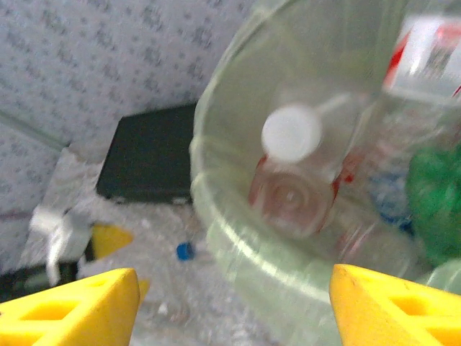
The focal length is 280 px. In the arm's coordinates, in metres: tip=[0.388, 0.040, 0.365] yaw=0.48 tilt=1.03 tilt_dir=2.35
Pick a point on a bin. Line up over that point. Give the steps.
Bin: pixel (238, 238)
Spot straight below the gripper: (291, 297)
Error right in the picture ≈ -0.029 m
Error up in the picture ≈ 0.034 m
Picture right, in the arm's axes = (cos(yaw), sin(yaw)) = (cos(0.48), sin(0.48)) = (0.887, 0.462)
Picture up, in the arm's axes = (-sin(yaw), cos(yaw)) = (-0.462, 0.887)
Move = error right × picture right + error up × picture up = -0.029 × (0.887, 0.462) + 0.034 × (-0.462, 0.887) = (-0.041, 0.017) m
Goal = tip + move = (0.388, 0.040) + (-0.041, 0.017) = (0.347, 0.057) m
Length of the move = √((-0.041)² + 0.017²) = 0.044 m
Already lined up (within 0.02 m)? 0.044 ≥ 0.02, so no
